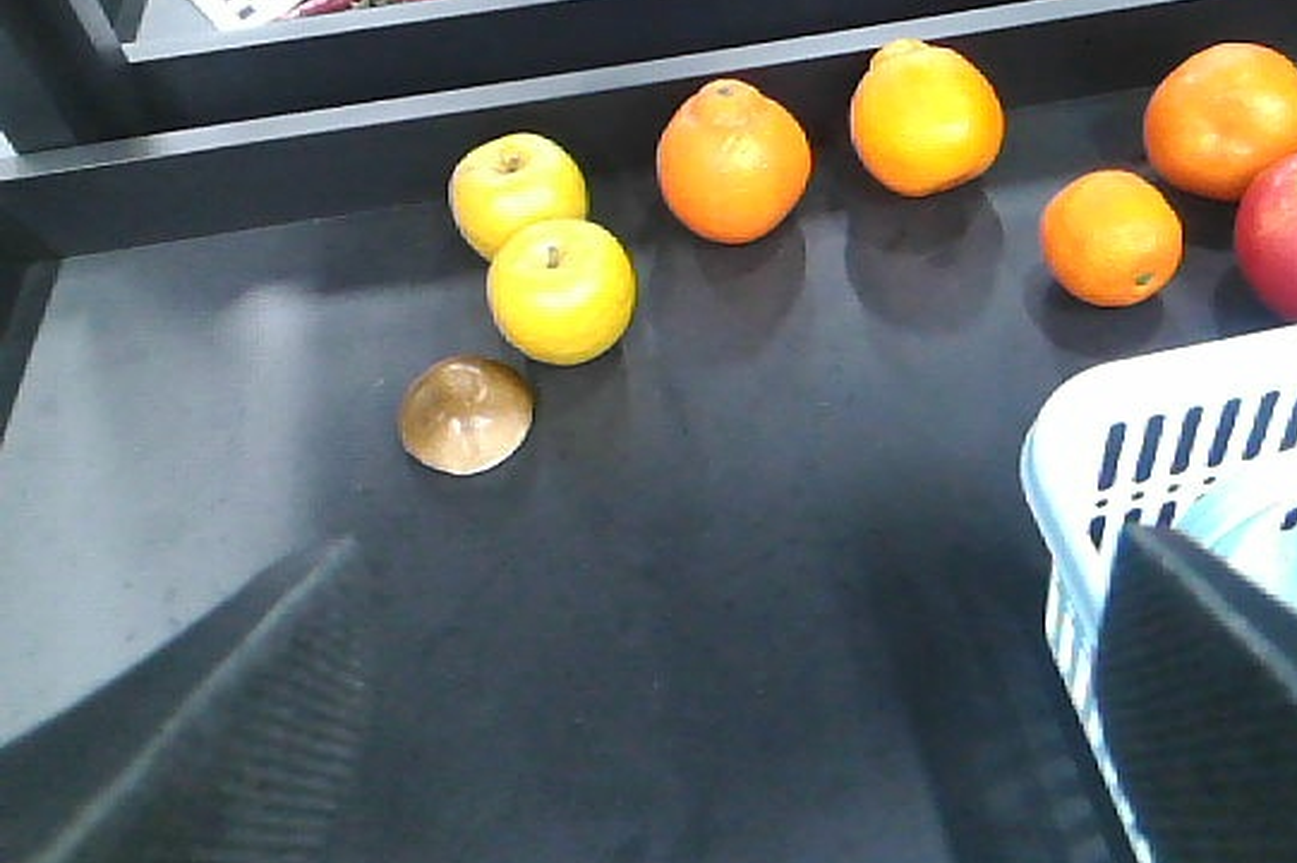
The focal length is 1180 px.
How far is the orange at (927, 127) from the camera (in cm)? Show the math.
Physical size: about 9.5 cm
Edge pixels: (887, 44), (956, 184)
Size in the image = sqrt((956 - 887)^2 + (184 - 44)^2) = 156 px
Distance from the camera = focal length * physical size / size in the image = 1180 * 9.5 / 156 = 71.9 cm
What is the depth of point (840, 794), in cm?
50.8
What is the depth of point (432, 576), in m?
0.591
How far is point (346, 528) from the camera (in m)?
0.613
